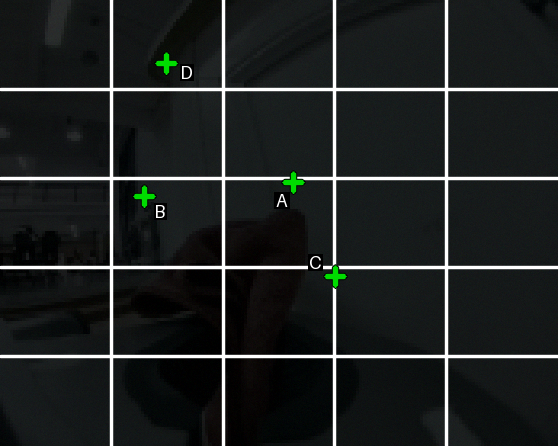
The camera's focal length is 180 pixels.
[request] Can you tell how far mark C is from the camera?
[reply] 3.8 inches
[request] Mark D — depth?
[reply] 6.6 inches
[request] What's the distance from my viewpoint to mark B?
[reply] 107.6 inches
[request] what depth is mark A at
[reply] 4.1 inches
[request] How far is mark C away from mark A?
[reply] 2.3 inches
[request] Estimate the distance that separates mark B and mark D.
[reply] 137.0 inches
